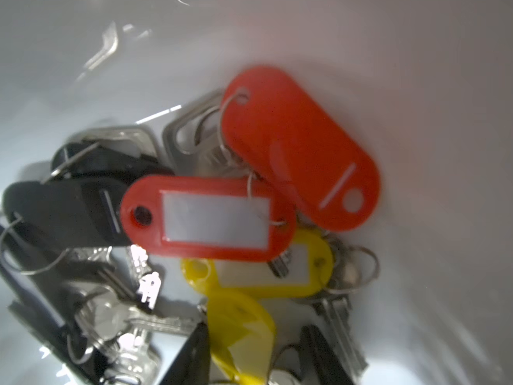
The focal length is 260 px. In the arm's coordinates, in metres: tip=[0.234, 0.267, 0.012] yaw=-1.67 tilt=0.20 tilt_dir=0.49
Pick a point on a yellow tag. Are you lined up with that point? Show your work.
Yellow tag: at (240, 336)
Where the gripper would land: (246, 342)
Error right in the picture ≈ -0.001 m
Error up in the picture ≈ 0.010 m
Picture right, in the arm's axes = (cos(yaw), sin(yaw)) = (cos(-1.67), sin(-1.67)) = (-0.099, -0.995)
Picture up, in the arm's axes = (-sin(yaw), cos(yaw)) = (0.995, -0.099)
Move = error right × picture right + error up × picture up = -0.001 × (-0.099, -0.995) + 0.010 × (0.995, -0.099) = (0.010, 0.000) m
New position = tip + move = (0.234, 0.267) + (0.010, 0.000) = (0.244, 0.267) m
Distance to move = √(0.010² + 0.000²) = 0.010 m
Lined up (within 0.02 m)? 0.010 < 0.02, so yes
